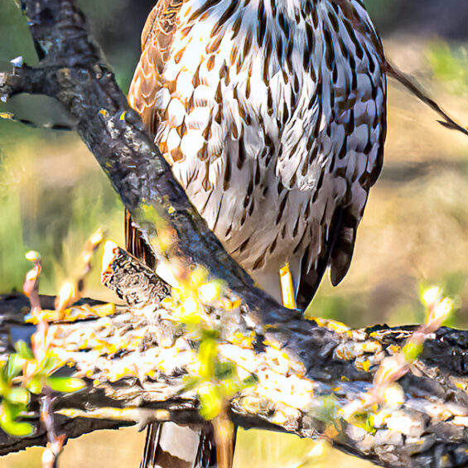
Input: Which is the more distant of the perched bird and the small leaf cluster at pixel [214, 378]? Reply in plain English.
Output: Given the perched bird and the small leaf cluster at pixel [214, 378], the farther one from the lens is the perched bird.
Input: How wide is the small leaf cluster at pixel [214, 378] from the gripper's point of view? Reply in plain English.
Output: A grasp on the small leaf cluster at pixel [214, 378] requires a jaw opening of about 45mm.
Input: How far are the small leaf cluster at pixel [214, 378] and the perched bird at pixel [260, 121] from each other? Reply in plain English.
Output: Taking depth into account, the small leaf cluster at pixel [214, 378] and the perched bird at pixel [260, 121] are 228mm apart.
